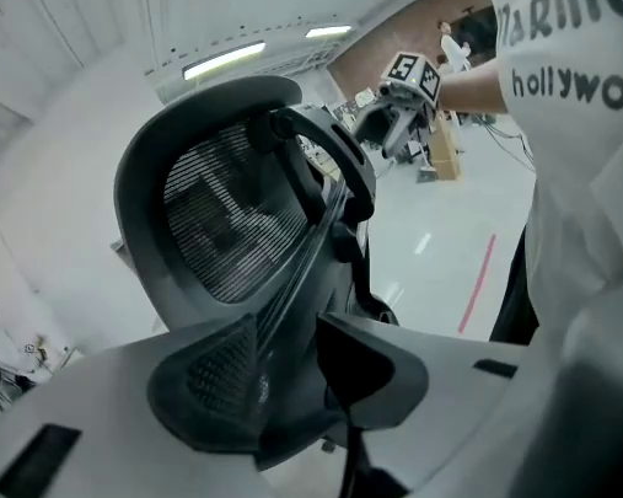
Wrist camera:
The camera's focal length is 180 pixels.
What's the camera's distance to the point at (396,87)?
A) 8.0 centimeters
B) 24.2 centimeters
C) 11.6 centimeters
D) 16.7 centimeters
B)
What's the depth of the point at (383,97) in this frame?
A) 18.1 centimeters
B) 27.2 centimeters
B)
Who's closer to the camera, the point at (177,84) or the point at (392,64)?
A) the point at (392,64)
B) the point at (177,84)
A)
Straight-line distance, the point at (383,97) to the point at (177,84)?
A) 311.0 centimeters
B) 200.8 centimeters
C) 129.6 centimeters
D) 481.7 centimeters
A)
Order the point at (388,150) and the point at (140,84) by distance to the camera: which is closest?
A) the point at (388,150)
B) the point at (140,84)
A)
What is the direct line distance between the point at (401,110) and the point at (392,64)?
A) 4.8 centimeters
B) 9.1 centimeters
B)
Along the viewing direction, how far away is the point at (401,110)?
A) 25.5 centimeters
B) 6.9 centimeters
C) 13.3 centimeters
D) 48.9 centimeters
A)
